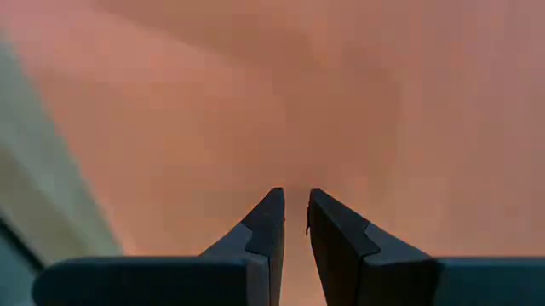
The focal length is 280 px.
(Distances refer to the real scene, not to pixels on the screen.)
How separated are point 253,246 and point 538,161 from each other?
98 millimetres

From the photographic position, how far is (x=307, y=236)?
5.02 inches

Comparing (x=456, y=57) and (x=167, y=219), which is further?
(x=167, y=219)

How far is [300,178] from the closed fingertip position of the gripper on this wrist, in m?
0.011

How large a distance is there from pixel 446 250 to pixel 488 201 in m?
0.026

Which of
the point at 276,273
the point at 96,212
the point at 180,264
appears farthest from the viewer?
the point at 96,212

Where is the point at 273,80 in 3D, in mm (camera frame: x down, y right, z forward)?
(-27, 1, 103)

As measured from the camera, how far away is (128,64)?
116 mm

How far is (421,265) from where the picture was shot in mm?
40

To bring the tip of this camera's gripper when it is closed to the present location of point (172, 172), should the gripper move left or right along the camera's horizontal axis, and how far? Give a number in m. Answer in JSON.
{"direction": "left", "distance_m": 0.058}

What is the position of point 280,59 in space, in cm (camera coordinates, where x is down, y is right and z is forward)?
(-3.4, 0.3, 9.9)

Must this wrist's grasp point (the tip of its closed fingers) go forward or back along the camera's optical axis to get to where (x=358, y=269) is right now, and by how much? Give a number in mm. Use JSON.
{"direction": "back", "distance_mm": 49}

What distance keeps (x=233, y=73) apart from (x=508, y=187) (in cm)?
10.7

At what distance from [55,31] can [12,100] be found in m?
0.052

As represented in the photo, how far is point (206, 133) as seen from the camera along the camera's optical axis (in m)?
0.119

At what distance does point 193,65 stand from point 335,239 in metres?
0.083

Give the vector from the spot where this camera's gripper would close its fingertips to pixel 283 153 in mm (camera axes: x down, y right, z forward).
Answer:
(-19, -6, 4)

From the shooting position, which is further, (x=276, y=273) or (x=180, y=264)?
(x=276, y=273)

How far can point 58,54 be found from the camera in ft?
0.404

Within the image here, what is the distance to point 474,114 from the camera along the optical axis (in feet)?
0.294

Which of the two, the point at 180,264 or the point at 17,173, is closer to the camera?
the point at 180,264

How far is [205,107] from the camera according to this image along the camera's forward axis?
0.114 m

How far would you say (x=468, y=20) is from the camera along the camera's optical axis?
8.1cm

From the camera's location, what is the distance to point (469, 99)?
8.9 centimetres

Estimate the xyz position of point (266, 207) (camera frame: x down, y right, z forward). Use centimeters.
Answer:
(1.6, -0.2, 8.4)

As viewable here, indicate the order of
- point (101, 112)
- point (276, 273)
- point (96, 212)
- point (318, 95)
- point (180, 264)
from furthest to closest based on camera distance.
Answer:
point (96, 212), point (101, 112), point (318, 95), point (276, 273), point (180, 264)

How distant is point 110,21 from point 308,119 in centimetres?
9.0
